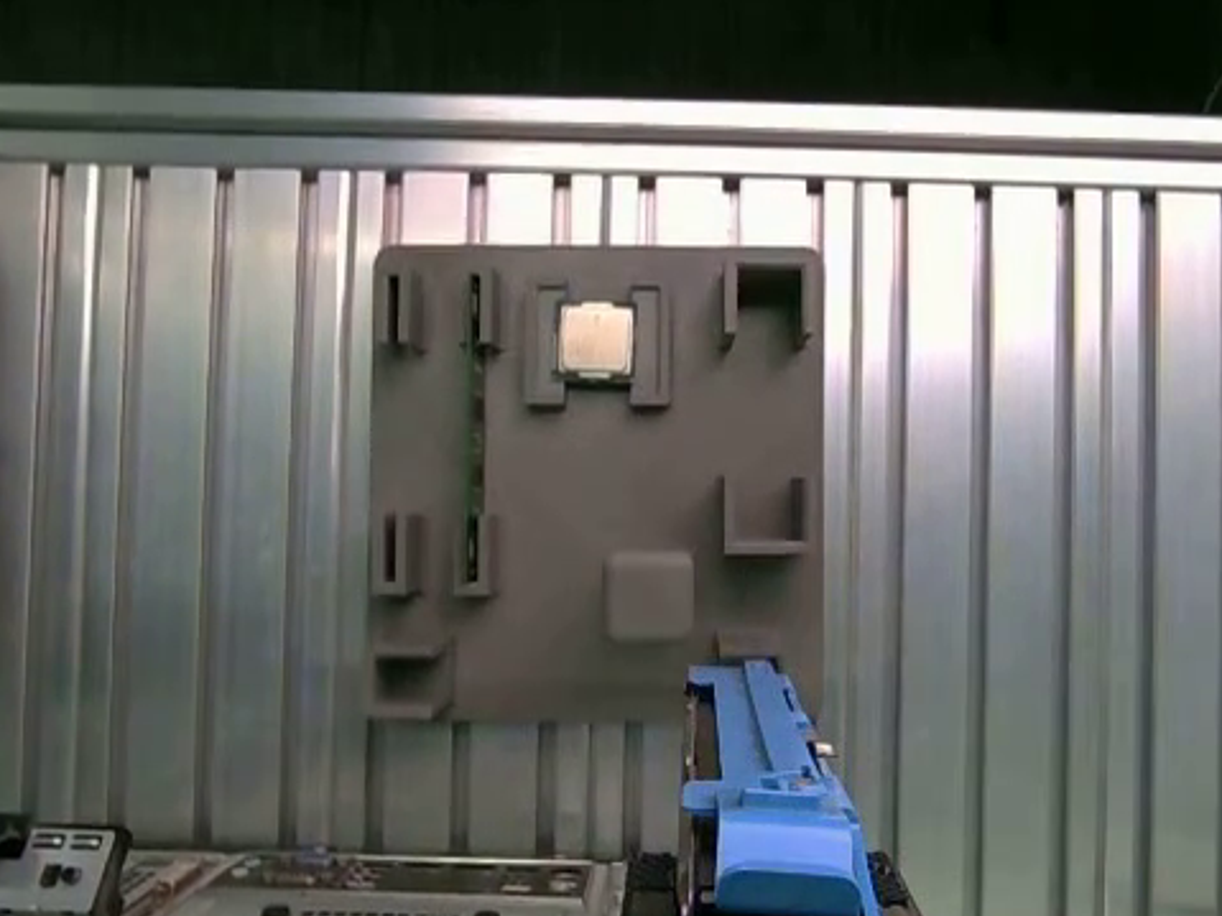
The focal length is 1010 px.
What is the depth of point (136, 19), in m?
1.277
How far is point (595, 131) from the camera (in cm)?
47.4
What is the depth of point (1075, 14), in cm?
129.3
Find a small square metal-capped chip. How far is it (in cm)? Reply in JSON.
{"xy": [593, 330], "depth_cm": 44.9}
